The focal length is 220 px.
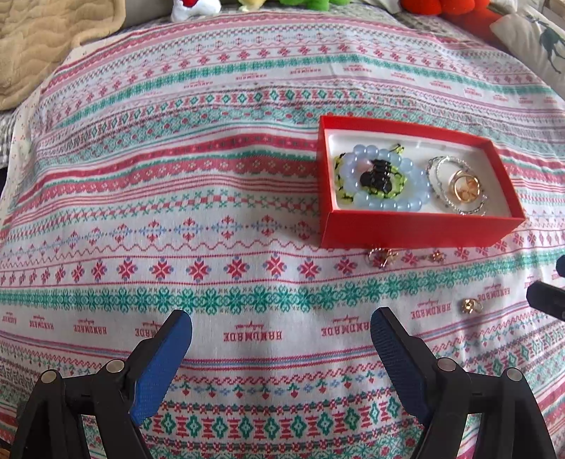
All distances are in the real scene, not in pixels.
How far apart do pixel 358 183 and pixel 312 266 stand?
67 mm

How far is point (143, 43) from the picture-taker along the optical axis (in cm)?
28.4

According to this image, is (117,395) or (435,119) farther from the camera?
(435,119)

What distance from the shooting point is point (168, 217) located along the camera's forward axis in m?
0.185

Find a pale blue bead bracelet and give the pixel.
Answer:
(406,202)

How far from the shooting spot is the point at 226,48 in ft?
0.951

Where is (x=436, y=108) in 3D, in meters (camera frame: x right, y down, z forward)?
(0.197, -0.164, 0.257)

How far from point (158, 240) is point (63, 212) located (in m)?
0.122

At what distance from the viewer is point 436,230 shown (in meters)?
0.161

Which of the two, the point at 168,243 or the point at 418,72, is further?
the point at 418,72

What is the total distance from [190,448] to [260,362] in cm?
8.3

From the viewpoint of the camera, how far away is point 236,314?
6.52 inches

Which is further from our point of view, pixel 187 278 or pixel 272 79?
pixel 272 79

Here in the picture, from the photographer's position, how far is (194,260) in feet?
0.585

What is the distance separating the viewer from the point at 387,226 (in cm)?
15.9

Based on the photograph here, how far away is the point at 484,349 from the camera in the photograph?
148 millimetres

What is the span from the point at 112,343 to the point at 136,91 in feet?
1.030

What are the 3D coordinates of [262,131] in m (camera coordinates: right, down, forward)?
(-0.018, -0.096, 0.223)
